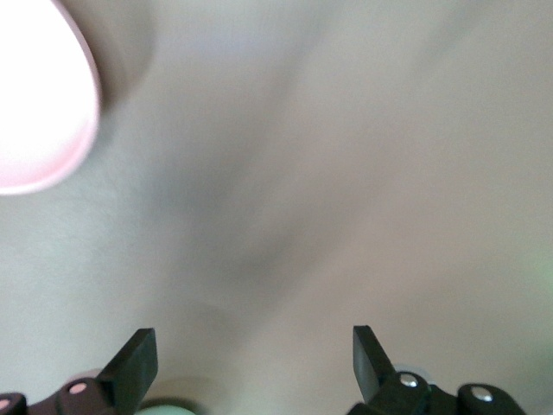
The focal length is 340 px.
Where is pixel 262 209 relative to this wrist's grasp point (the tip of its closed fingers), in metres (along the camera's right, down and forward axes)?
(-0.004, -0.059, 0.132)

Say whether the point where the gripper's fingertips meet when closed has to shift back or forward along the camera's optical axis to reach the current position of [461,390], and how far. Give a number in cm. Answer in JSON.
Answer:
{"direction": "back", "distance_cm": 6.5}

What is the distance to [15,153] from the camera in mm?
215

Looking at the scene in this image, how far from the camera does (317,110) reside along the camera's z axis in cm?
25.4

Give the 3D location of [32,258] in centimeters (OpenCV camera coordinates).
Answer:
(-22.1, 4.5, 29.7)

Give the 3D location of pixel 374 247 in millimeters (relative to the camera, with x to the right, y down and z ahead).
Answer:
(96, 39, 334)

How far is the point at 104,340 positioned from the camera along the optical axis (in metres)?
0.362

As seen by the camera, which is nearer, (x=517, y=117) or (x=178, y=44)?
(x=178, y=44)

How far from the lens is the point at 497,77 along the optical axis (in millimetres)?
255

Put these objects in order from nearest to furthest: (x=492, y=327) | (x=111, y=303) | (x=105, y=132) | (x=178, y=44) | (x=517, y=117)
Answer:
(x=178, y=44)
(x=105, y=132)
(x=517, y=117)
(x=111, y=303)
(x=492, y=327)

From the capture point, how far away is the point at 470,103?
0.264 meters

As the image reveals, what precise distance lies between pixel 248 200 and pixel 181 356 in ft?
0.741

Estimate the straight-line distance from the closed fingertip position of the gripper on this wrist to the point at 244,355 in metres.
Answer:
0.267

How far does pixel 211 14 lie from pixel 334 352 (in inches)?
15.18

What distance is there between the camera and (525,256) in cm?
36.6

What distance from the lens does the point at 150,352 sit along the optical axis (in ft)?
0.468

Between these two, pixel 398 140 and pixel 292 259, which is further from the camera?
pixel 292 259

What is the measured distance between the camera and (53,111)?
0.216 metres

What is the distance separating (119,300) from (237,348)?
146 mm

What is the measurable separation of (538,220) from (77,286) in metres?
0.466

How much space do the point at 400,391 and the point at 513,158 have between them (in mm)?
281

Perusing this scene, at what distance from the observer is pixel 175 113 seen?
244mm

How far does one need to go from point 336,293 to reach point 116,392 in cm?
27.9

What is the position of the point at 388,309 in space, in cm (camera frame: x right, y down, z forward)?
(12.8, 11.8, 38.8)

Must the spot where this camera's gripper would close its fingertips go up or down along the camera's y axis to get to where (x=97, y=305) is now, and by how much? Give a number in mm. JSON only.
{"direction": "down", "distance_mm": 38}

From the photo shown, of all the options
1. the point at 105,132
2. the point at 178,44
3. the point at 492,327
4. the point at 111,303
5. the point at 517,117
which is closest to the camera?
the point at 178,44

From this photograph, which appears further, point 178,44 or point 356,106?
point 356,106
